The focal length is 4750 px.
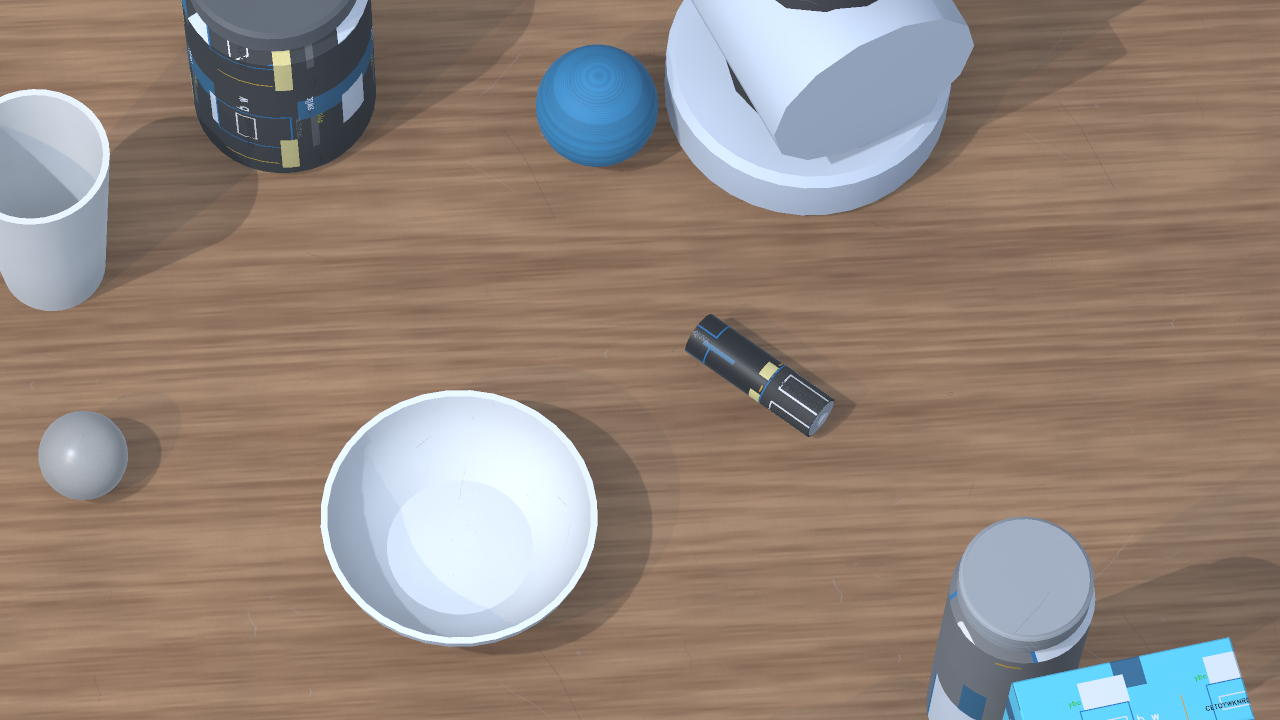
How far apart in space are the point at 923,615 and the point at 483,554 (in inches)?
7.81

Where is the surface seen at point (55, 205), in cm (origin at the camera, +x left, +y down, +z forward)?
(26.8, -7.1, 218.0)

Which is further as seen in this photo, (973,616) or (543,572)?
(543,572)

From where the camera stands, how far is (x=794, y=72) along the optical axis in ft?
6.880

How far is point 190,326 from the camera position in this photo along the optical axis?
2175mm

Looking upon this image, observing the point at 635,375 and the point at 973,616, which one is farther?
the point at 635,375

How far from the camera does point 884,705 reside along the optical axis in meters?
2.102

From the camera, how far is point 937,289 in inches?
86.30

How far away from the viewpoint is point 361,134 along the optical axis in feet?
7.257

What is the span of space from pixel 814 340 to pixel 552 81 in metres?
0.169

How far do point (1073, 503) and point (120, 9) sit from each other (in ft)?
1.666

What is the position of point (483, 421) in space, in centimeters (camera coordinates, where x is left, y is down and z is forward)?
(7.0, 2.8, 213.0)

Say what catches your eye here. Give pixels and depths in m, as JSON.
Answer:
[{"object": "jar", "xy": [1010, 617], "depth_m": 1.959}, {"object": "bowl", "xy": [459, 518], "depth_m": 2.132}]

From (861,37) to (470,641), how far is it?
1.034ft

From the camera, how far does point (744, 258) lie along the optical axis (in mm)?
2197

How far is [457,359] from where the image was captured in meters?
2.171

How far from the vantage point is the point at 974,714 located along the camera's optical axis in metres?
2.036
